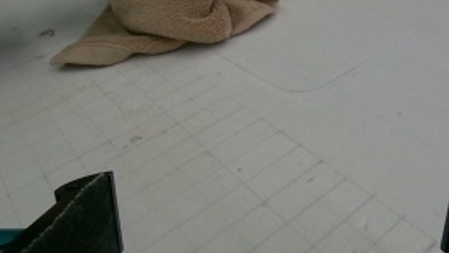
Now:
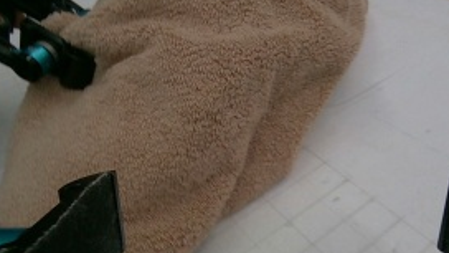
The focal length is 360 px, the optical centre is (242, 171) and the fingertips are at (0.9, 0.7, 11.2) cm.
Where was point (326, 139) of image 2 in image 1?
[300, 123]
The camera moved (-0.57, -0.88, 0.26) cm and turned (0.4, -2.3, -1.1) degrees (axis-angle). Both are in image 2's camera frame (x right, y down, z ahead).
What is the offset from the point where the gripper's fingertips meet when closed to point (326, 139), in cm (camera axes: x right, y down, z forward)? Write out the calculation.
Same point in image 1: (300, 123)
Lens distortion: small
Without the rotation = (300, 123) rotated by (-0.4, 2.3, 1.1) degrees = (316, 126)
Parallax in y = 126 - 139 = -13 px
Pixels from centre = 126 - 171 = -45 px
Depth = (focal length × move down - pixels from centre × move ahead) / parallax = (360 × (-0.88) - (-45) × 0.26) / (-13) = (-316.8 - (-11.7)) / (-13) = -305.1 / (-13) = 23.5 cm
Right of the camera = (x - centre x) × depth / focal length = (326 - 242) × 23.5 / 360 = 5.5 cm
Down from the camera = (y - centre y) × depth / focal length = (139 - 171) × 23.5 / 360 = -2.1 cm
From the fingertips = (right, down, depth) - fingertips = (5.5, -2.1, 23.5) - (0.9, 0.7, 11.2) = (4.6, -2.8, 12.3) cm
Would the fingertips close on that exact spot? no
